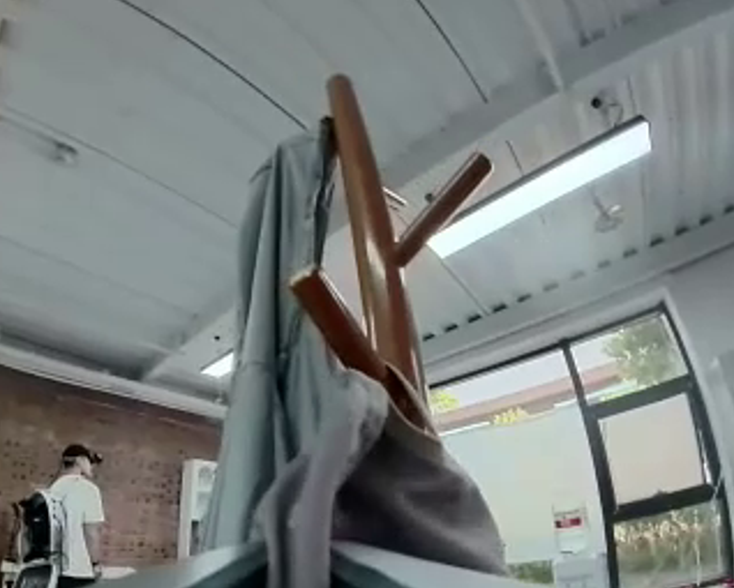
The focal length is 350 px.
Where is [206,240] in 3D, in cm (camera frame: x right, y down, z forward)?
(-102.2, -38.0, 214.3)

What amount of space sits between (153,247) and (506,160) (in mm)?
2223

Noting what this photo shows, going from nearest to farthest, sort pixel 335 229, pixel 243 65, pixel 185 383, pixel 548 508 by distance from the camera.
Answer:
pixel 243 65 < pixel 335 229 < pixel 548 508 < pixel 185 383

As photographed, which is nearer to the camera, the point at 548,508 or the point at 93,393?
the point at 548,508

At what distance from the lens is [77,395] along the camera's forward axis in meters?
2.679

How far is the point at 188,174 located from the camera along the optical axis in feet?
5.709

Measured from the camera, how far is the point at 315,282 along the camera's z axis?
0.515 ft

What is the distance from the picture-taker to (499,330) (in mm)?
3212

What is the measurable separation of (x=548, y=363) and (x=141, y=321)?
12.348 ft

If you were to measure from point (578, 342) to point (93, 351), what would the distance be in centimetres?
479.2

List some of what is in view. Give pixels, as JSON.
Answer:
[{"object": "grey garment", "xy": [358, 480]}]

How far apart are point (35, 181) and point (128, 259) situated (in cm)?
80.8

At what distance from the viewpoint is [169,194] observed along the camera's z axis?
180.4 cm

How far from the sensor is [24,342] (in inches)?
93.93

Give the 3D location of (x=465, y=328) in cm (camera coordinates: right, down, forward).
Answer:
(95.3, 31.5, 340.8)

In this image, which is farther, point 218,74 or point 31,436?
point 31,436

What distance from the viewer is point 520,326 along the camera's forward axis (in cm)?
314.1

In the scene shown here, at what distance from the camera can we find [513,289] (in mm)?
3048
